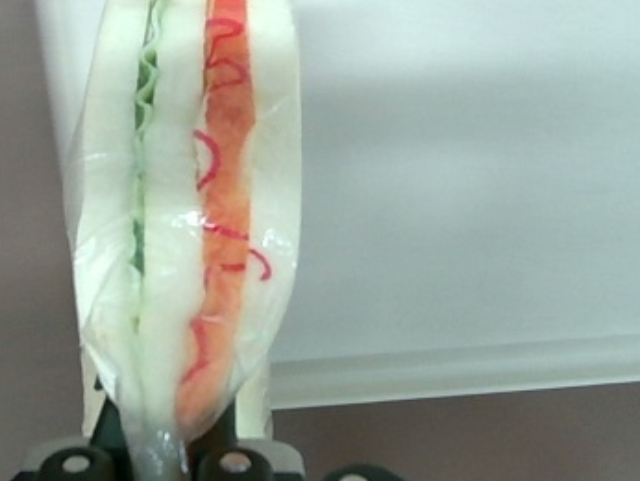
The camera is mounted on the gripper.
In this picture, how far from the camera is the point at column 417, row 274 (centimetres)?
Answer: The point at column 417, row 274 sits about 33.8 cm away.
Need to know if the sandwich @ column 189, row 187 is further from the camera than the point at column 71, row 269. Yes or no?
Answer: no
Distance, the sandwich @ column 189, row 187 to the point at column 609, row 217 (centimetres)?
Answer: About 24.7 cm.
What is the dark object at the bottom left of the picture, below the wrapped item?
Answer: It is part of the gripper, with dark jaws and round metal fasteners.
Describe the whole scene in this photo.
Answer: A wrapped item that looks like a white-bread sandwich, with green and orange-red layers, is held by a dark gripper at the bottom of the picture. Behind it is a pale, smooth tray-like surface with a raised edge. The surface around that is a plain greyish brown.
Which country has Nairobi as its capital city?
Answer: Nairobi is the capital city of Kenya.
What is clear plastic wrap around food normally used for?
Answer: It is normally used to keep food fresh and clean.
